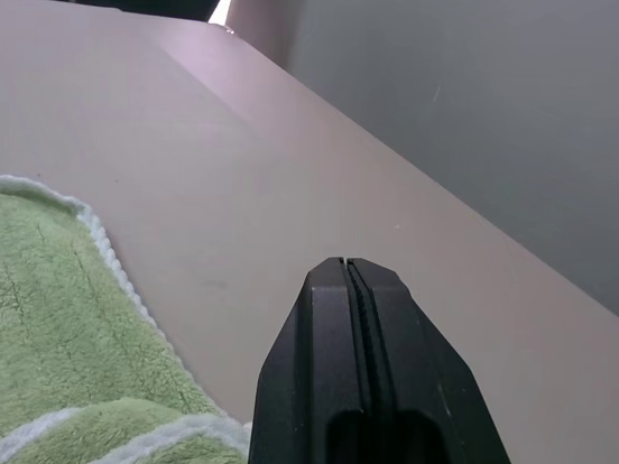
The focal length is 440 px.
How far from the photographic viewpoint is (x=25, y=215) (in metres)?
0.251

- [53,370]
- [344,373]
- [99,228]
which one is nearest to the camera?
[344,373]

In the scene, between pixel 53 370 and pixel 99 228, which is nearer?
pixel 53 370

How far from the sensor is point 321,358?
0.210 feet

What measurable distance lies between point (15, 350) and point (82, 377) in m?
0.033

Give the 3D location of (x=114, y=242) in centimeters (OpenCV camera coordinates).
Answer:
(-11.8, 0.6, 26.4)

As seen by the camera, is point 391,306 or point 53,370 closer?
point 391,306

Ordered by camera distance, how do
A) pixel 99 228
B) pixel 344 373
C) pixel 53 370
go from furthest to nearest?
1. pixel 99 228
2. pixel 53 370
3. pixel 344 373

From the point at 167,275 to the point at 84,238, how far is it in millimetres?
52

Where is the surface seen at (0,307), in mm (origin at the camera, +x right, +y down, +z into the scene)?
(-144, 35, 201)

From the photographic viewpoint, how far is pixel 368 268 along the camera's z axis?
85mm

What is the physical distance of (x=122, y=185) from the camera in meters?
0.311

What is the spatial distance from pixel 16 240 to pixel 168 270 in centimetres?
8.3

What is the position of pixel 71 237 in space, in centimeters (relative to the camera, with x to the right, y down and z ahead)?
(-13.7, 0.3, 24.9)

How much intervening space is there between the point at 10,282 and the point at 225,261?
11.9cm

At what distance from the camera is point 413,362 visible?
2.57 inches

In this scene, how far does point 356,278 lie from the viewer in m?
0.081

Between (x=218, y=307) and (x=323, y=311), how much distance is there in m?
0.191

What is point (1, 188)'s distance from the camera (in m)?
0.256

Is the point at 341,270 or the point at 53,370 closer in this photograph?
the point at 341,270

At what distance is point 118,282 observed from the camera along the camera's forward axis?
23.4 centimetres

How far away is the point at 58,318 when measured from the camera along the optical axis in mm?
205

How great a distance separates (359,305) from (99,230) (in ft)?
0.749
